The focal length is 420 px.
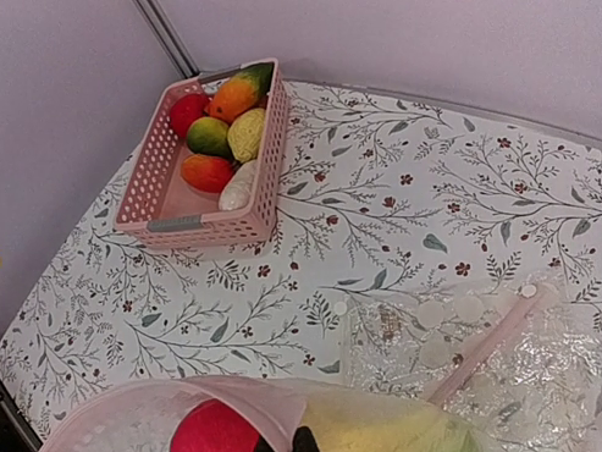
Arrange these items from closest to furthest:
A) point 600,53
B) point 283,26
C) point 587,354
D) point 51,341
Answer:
1. point 587,354
2. point 600,53
3. point 51,341
4. point 283,26

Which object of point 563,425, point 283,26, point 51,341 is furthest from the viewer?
point 283,26

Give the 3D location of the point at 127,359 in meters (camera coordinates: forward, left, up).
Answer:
(0.495, 0.226, -0.176)

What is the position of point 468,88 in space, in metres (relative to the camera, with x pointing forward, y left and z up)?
(0.543, -0.241, 0.196)

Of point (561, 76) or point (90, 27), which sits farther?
point (90, 27)

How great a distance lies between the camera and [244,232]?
50.8 cm

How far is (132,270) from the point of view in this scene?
22.68 inches

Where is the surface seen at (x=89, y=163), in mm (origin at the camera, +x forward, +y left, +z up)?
(723, 404, 122)

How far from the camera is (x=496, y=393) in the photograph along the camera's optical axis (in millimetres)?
351

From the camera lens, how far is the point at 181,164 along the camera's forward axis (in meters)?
0.661

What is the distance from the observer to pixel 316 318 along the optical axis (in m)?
0.455

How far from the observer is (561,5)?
361 millimetres

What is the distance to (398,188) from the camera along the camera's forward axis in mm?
514

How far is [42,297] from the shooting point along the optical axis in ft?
1.992

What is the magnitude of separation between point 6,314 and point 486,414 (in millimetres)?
788

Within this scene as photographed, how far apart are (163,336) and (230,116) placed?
0.314 m

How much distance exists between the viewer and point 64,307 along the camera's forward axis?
57.9cm

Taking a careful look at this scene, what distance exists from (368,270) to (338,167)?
6.36 inches

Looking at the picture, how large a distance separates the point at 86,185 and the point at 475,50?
2.317ft

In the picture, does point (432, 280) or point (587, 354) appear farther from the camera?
point (432, 280)

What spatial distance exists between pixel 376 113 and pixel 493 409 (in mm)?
431

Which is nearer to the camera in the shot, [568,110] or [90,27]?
[568,110]

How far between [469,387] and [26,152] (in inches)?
29.09
